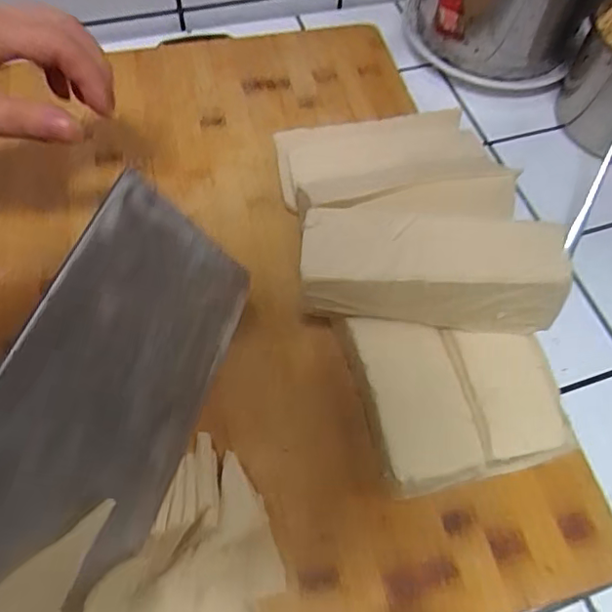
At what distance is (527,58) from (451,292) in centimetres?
29.4

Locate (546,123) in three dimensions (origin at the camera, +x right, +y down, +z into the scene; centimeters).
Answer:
(20.1, -15.3, 45.5)

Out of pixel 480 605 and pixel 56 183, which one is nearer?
pixel 480 605

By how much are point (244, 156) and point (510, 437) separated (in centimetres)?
25.6

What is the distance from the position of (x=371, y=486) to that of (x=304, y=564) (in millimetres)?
49

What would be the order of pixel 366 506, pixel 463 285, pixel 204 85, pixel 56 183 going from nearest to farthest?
pixel 463 285 → pixel 366 506 → pixel 56 183 → pixel 204 85

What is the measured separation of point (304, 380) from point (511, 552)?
0.137 metres

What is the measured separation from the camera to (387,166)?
0.337 m

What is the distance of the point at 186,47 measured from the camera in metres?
0.453

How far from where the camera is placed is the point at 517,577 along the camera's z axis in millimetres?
283

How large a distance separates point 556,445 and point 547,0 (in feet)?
1.061

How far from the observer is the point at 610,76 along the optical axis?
40.4 cm

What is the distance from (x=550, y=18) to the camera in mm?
417

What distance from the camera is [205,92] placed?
423 millimetres

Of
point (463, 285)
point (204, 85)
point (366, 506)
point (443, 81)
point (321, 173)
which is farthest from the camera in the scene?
point (443, 81)

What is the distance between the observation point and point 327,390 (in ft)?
1.056

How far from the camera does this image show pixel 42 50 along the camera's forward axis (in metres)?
0.258

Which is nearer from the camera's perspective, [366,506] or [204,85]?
[366,506]

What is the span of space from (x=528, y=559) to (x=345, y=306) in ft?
0.510

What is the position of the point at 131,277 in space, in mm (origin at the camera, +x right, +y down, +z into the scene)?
(-75, -13, 245)

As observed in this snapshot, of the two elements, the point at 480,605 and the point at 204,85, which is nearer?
the point at 480,605

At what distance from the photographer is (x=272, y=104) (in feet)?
1.383

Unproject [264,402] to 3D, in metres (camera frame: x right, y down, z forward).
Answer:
(-0.023, 0.053, 0.318)
